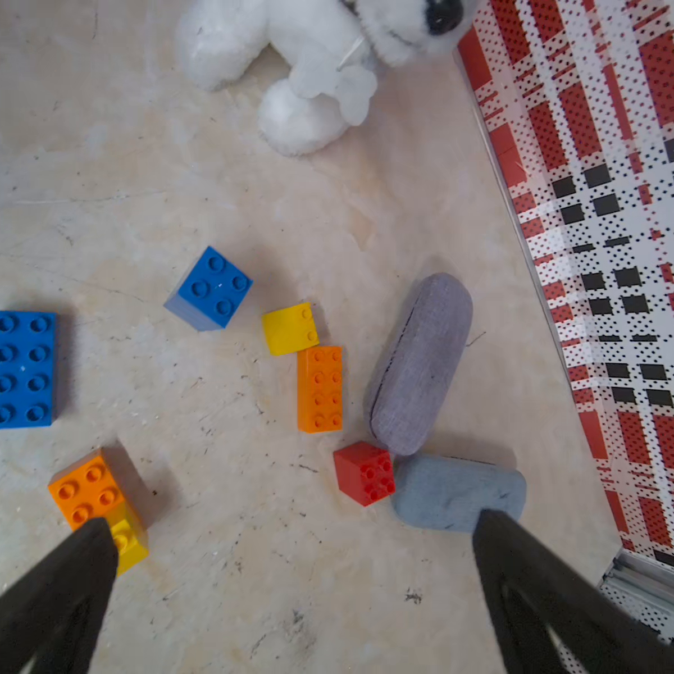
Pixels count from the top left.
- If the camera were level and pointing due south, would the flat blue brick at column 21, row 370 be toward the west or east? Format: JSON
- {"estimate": "east"}
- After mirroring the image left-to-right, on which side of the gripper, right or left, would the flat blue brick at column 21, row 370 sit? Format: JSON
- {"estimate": "right"}
